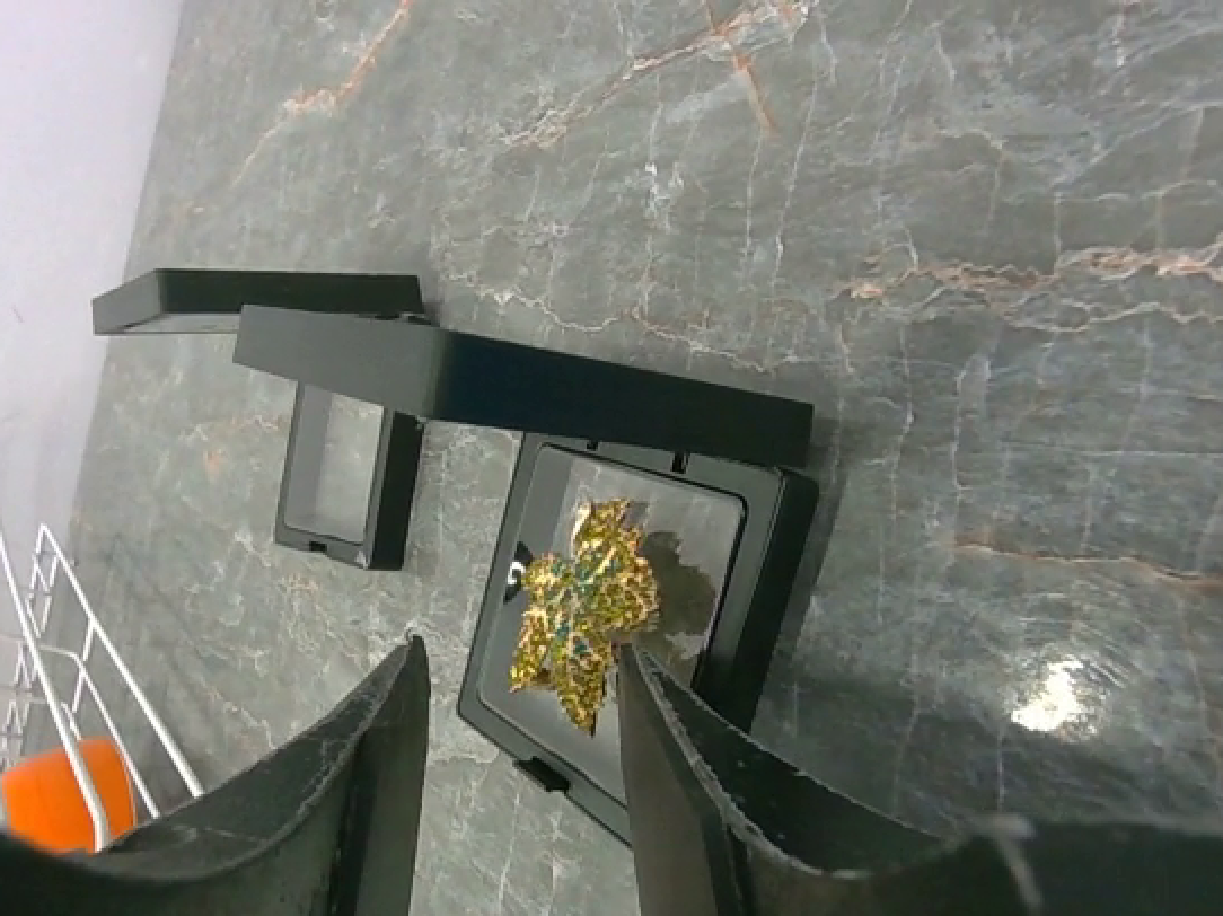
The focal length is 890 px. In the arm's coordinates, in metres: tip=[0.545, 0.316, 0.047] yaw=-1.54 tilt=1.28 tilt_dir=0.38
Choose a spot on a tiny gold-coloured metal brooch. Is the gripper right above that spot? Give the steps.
Tiny gold-coloured metal brooch: at (592, 596)
Where the gripper would land: (566, 671)
Gap right in the picture ≈ 0.006 m
Gap up in the picture ≈ 0.013 m
Picture right, in the arm's axes = (cos(yaw), sin(yaw)) = (cos(-1.54), sin(-1.54)) = (0.031, -1.000)
Picture up, in the arm's axes = (-sin(yaw), cos(yaw)) = (1.000, 0.031)
Move = gap right × picture right + gap up × picture up = 0.006 × (0.031, -1.000) + 0.013 × (1.000, 0.031) = (0.013, -0.006) m
Target = tip + move = (0.545, 0.316) + (0.013, -0.006) = (0.558, 0.310) m
Distance to move = √(0.013² + (-0.006)²) = 0.014 m
Lined up (within 0.02 m)? 0.014 < 0.02, so yes
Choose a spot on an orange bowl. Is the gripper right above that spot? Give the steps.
Orange bowl: at (46, 802)
Where the gripper would land: (566, 671)
Gap right in the picture ≈ -0.265 m
Gap up in the picture ≈ -0.027 m
Picture right, in the arm's axes = (cos(yaw), sin(yaw)) = (cos(-1.54), sin(-1.54)) = (0.031, -1.000)
Picture up, in the arm's axes = (-sin(yaw), cos(yaw)) = (1.000, 0.031)
Move = gap right × picture right + gap up × picture up = -0.265 × (0.031, -1.000) + (-0.027) × (1.000, 0.031) = (-0.035, 0.264) m
Target = tip + move = (0.545, 0.316) + (-0.035, 0.264) = (0.510, 0.580) m
Distance to move = √((-0.035)² + 0.264²) = 0.266 m
Lined up (within 0.02 m)? 0.266 ≥ 0.02, so no
